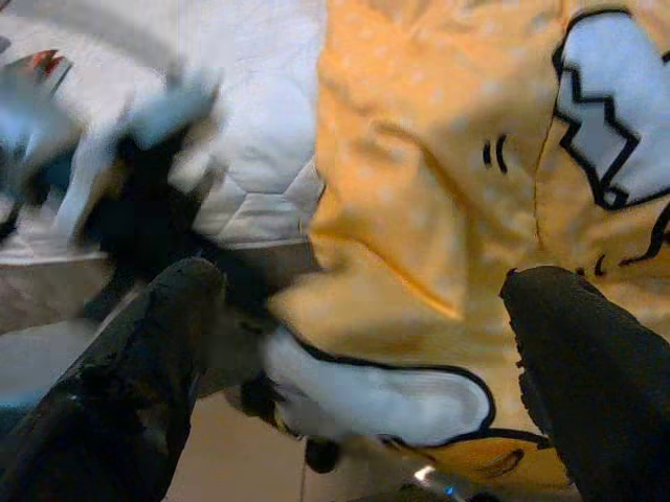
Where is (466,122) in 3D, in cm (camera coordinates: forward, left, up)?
(25.1, -7.8, 7.3)

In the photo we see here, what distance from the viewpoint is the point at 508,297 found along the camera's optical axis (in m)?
0.099

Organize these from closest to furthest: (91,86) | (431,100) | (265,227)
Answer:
(431,100) → (265,227) → (91,86)

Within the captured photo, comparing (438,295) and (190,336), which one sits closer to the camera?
(190,336)

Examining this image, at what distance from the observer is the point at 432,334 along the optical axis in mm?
264

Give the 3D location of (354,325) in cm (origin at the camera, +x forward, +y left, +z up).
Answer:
(25.3, -1.1, -4.8)

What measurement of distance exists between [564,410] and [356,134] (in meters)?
0.238

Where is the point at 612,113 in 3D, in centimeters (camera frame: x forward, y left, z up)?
(24.7, -16.2, 7.7)

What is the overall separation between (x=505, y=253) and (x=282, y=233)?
0.202 metres

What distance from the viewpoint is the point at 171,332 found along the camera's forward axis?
0.076 m

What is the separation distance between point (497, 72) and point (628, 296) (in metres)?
0.191

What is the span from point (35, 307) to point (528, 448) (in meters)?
0.673

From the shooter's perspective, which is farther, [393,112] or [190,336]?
[393,112]

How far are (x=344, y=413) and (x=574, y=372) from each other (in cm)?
21.3

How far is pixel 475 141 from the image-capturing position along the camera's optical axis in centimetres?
25.7

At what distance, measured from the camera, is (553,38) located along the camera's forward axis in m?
0.246

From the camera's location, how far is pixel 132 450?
2.38 inches

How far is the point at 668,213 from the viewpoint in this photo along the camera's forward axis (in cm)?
25.9

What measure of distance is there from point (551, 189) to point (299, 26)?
0.290 meters

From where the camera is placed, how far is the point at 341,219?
281 millimetres

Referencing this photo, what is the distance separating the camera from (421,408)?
26.5 centimetres

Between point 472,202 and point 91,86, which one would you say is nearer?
point 472,202

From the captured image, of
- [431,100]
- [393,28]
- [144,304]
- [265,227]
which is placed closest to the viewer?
[144,304]
